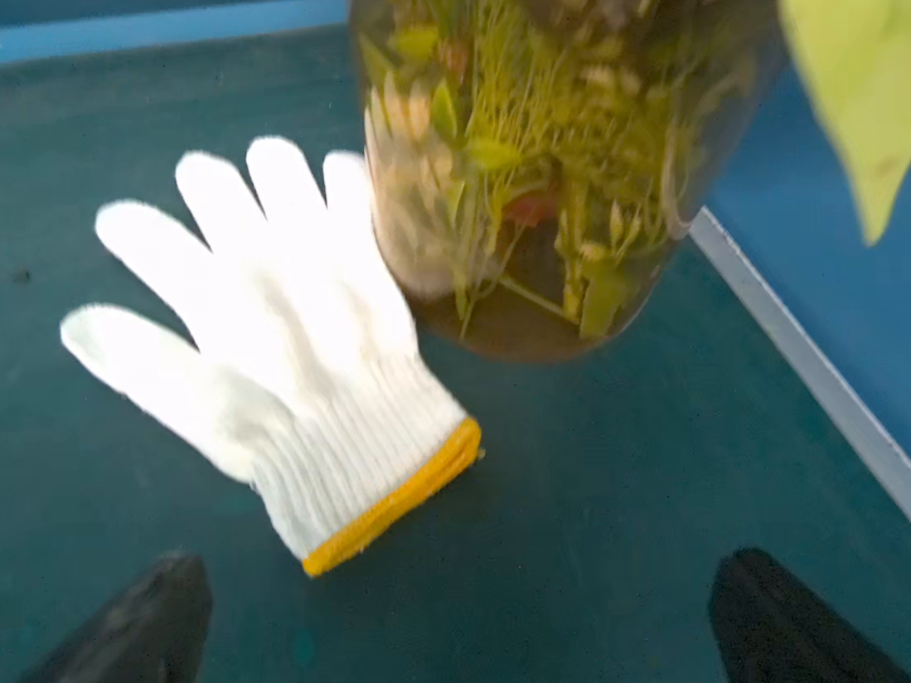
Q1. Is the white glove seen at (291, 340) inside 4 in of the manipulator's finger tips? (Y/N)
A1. N.

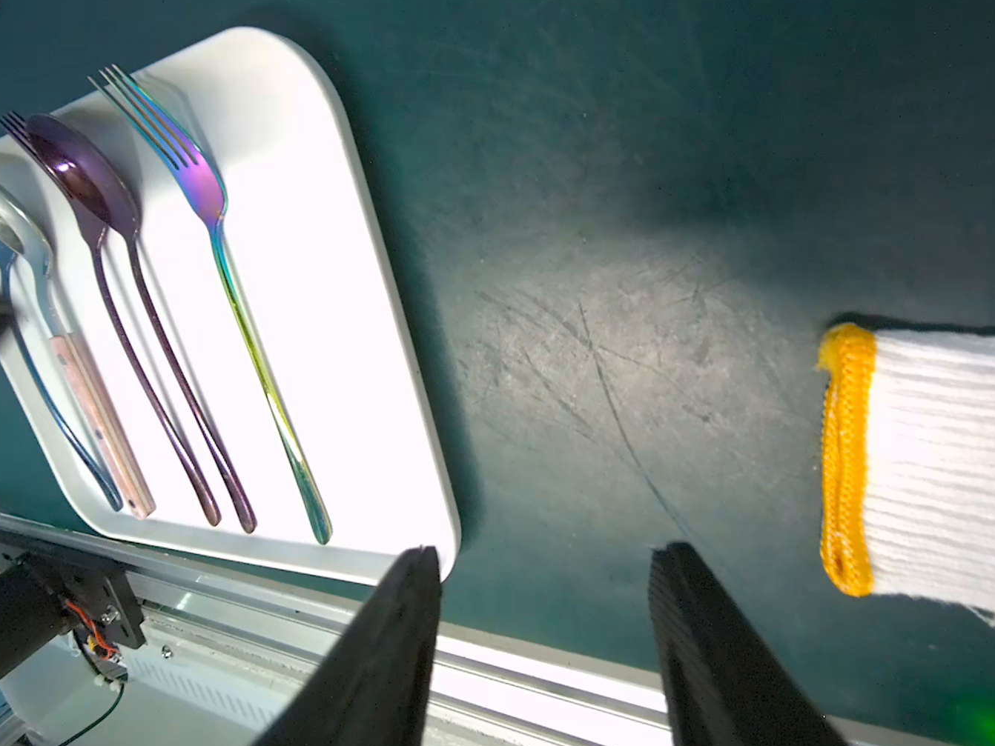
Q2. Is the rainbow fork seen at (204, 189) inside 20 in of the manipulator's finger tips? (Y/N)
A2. Y.

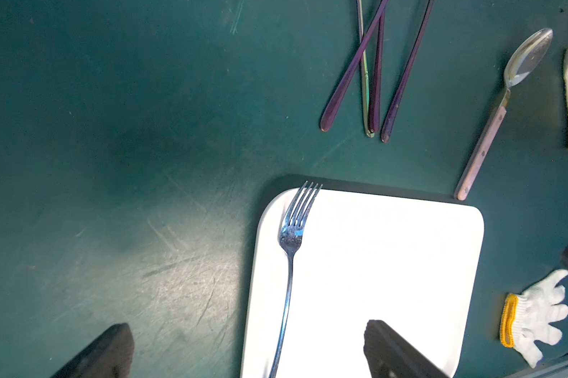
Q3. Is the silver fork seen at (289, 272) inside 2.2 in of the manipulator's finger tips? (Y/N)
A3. N.

